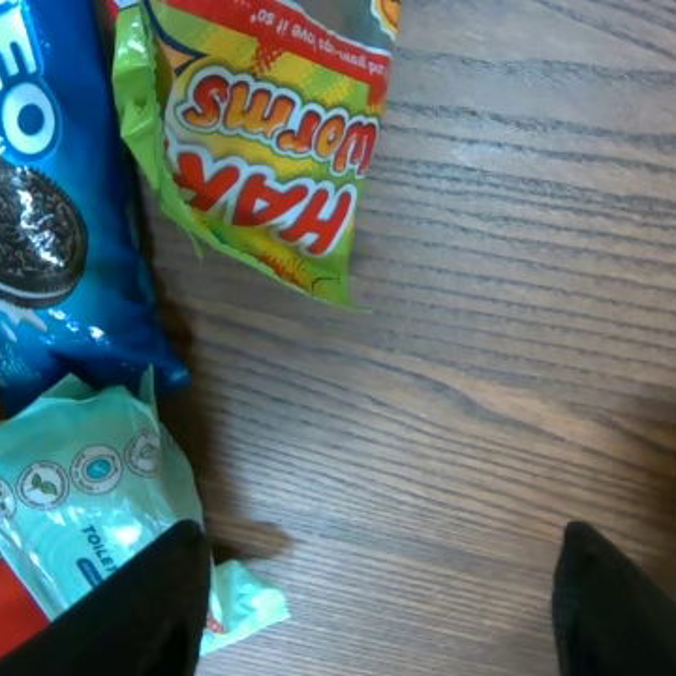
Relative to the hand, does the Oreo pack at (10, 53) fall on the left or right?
Left.

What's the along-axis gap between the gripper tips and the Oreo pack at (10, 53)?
Approximately 97 mm.

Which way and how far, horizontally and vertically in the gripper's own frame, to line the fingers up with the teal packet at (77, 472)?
Left 85 mm / down 39 mm.

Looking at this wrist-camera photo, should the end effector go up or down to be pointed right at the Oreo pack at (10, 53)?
Up.

